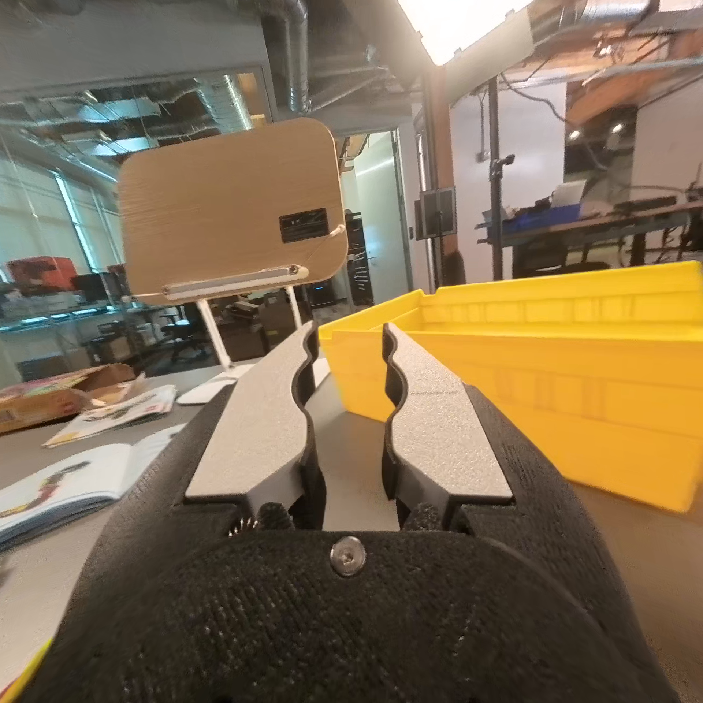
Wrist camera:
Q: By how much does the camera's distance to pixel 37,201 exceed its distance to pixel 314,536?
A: 385.6 cm
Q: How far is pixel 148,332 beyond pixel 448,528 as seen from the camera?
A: 451.9 cm
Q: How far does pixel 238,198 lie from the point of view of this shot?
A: 43.4 cm
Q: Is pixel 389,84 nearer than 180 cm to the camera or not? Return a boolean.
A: false
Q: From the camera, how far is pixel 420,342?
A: 22.2 cm
